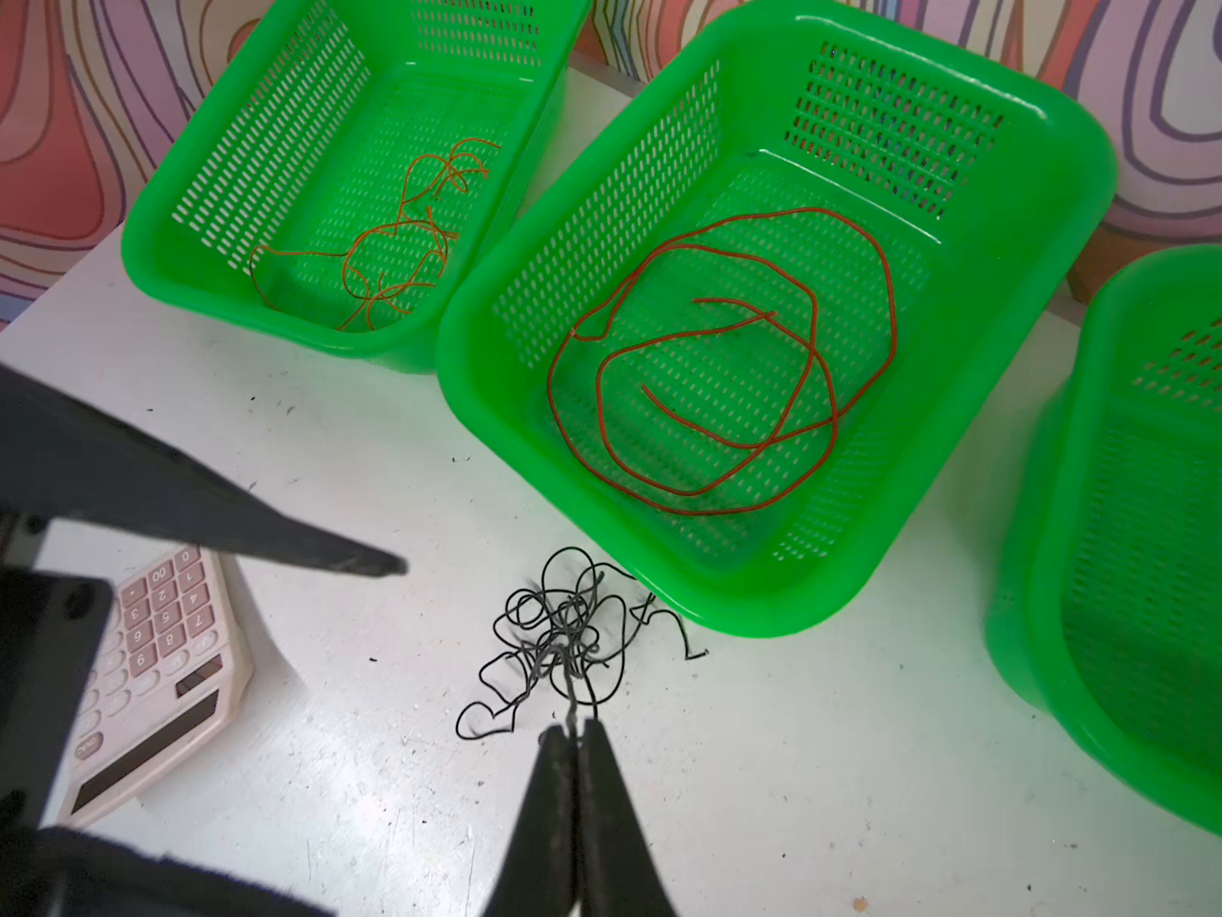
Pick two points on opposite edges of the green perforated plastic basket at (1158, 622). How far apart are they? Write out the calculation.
True span: about 25.6 cm
Edge pixels: (1158, 254), (1158, 803)
Span in pixels = 803 - 254 = 549 px
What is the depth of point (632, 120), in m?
0.354
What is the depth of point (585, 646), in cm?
33.7
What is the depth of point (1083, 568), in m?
0.317
